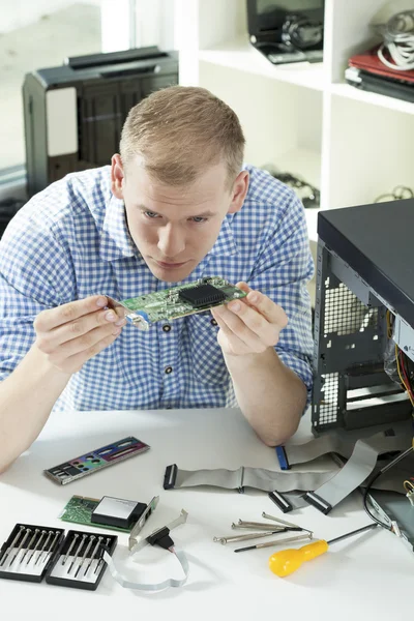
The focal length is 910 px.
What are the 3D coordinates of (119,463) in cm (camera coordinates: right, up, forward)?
(-14, -24, 140)

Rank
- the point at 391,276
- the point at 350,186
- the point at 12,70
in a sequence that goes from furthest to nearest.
the point at 12,70 > the point at 350,186 > the point at 391,276

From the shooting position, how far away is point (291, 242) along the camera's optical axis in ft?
5.53

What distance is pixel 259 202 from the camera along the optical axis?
5.57 feet

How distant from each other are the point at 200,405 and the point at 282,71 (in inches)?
42.1

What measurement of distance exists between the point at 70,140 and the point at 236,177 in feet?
4.24

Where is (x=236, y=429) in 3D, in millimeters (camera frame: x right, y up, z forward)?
(49, -198, 1514)

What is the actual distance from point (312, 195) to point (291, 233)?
3.05 ft

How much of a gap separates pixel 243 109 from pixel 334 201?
0.48m

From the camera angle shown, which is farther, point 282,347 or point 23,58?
point 23,58

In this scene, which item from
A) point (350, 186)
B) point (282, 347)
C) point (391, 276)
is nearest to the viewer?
point (391, 276)

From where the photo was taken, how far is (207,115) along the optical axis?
4.83 ft

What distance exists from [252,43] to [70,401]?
4.18 ft

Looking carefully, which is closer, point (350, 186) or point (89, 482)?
point (89, 482)

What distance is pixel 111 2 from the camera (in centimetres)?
306

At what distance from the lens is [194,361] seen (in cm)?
171

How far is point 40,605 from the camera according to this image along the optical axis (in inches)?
43.6

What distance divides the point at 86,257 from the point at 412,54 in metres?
0.95

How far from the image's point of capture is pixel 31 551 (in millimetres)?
1187

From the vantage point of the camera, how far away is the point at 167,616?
1.09 metres

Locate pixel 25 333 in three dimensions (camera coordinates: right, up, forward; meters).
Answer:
(-0.31, -0.04, 1.55)

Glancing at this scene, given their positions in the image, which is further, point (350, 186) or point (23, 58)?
point (23, 58)

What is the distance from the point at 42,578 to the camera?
1151 millimetres
